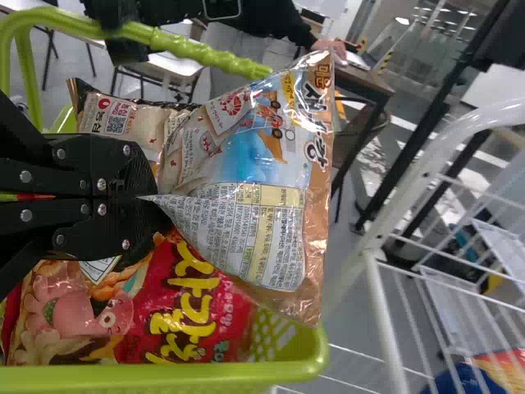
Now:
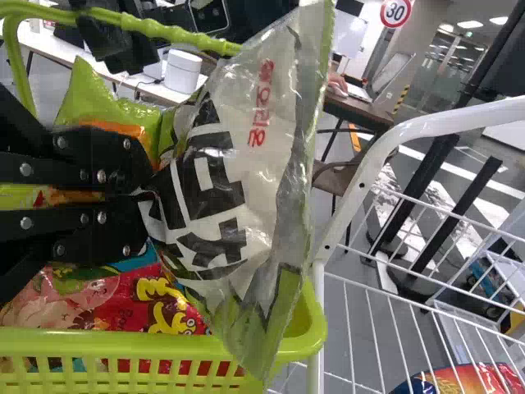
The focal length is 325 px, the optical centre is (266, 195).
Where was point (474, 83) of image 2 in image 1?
[470, 51]
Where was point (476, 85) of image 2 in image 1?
[472, 54]
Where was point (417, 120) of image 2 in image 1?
[495, 108]
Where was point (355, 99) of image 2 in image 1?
[353, 67]
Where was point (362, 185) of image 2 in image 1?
[425, 174]
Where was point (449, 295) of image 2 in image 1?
[434, 260]
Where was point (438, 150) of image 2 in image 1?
[429, 120]
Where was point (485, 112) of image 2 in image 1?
out of view
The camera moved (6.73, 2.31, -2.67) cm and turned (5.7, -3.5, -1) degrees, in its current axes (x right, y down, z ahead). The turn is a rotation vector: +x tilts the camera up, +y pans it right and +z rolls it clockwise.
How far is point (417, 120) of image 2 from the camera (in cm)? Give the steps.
Match in image 1: (495, 108)
Lens distortion: small
Without the rotation = (495, 108) rotated by (-5.7, 3.5, 1) degrees = (522, 143)
Parallax in x = 522 - 417 = 105 px
Pixels from centre = 522 - 266 = 256 px
Depth = (focal length × move right - pixels from centre × move ahead) / parallax = (325 × 6.73 - 256 × (-2.67)) / 105 = (2187.25 - (-683.52)) / 105 = 2870.77 / 105 = 27.3 cm
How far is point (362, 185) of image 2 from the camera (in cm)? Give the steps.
Match in image 1: (425, 174)
Lens distortion: small
Without the rotation = (425, 174) rotated by (-5.7, 3.5, 1) degrees = (450, 209)
Parallax in x = 450 - 362 = 88 px
Pixels from centre = 450 - 266 = 184 px
Depth = (focal length × move right - pixels from centre × move ahead) / parallax = (325 × 6.73 - 184 × (-2.67)) / 88 = (2187.25 - (-491.28)) / 88 = 2678.53 / 88 = 30.4 cm
